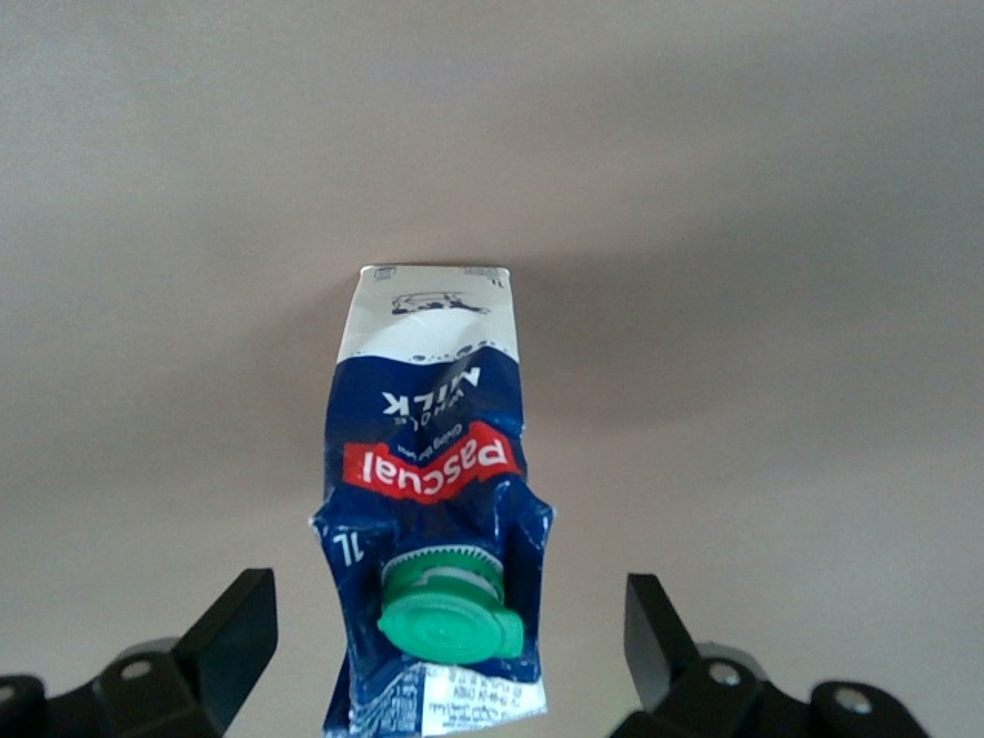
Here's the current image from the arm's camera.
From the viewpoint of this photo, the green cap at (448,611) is 138 millimetres away.
